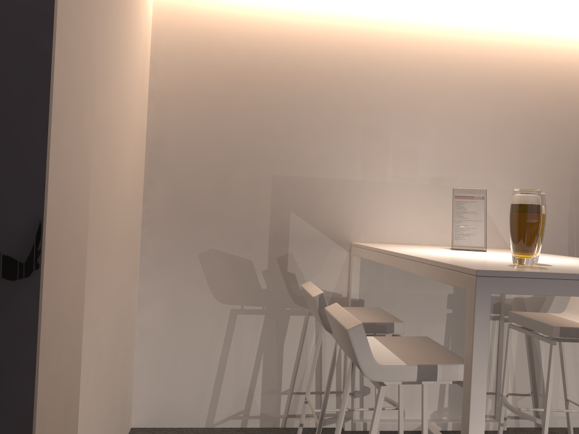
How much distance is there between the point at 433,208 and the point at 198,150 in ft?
4.68

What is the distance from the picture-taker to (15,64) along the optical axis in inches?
51.4

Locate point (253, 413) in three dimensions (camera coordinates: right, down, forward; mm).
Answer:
(-210, 1129, 2882)

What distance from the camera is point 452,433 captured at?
2944mm

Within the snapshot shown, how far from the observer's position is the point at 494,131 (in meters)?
3.05

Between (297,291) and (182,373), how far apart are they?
79 centimetres

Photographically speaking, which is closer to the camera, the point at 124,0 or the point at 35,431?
the point at 35,431

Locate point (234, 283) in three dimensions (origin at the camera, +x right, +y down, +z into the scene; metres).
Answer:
(-0.32, 0.38, 2.87)

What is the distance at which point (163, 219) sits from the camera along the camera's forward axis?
2.82 m

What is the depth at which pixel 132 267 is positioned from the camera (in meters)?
2.60

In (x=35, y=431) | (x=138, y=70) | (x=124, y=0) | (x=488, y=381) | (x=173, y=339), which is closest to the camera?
(x=35, y=431)

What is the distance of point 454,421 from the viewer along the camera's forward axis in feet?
9.83

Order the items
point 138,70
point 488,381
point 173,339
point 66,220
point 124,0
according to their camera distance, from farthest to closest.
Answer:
point 488,381, point 173,339, point 138,70, point 124,0, point 66,220

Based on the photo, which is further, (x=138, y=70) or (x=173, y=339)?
(x=173, y=339)

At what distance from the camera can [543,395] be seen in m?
3.10

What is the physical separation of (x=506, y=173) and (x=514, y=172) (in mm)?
52

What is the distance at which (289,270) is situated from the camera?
2904mm

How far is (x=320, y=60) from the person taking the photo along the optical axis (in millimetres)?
2924

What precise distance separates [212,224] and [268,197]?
357mm

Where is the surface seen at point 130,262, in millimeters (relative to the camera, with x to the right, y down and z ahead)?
(-806, 231, 2548)

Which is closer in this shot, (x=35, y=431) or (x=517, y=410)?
(x=35, y=431)

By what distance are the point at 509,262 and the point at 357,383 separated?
1435 millimetres

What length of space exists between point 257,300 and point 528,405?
1802mm
